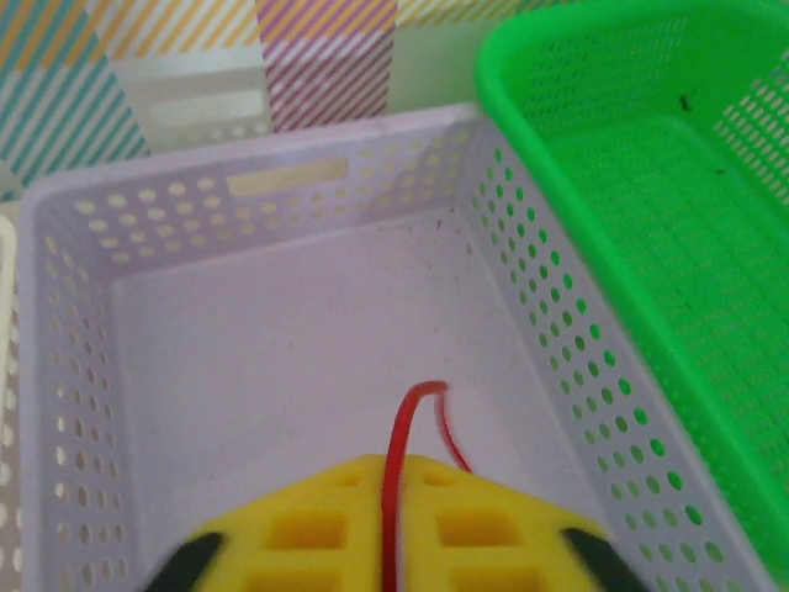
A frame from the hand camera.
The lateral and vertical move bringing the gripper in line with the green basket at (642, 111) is 21.0 cm to the right and 3.7 cm up.
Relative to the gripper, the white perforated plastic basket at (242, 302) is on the left.
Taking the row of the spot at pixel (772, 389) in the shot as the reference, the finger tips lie below it.
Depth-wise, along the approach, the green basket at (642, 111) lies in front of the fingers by 35.4 cm.
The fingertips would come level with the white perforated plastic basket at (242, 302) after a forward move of 19.8 cm.
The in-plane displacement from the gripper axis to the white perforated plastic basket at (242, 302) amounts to 8.9 cm to the left and 6.1 cm down.
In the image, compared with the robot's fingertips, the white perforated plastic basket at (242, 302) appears higher.
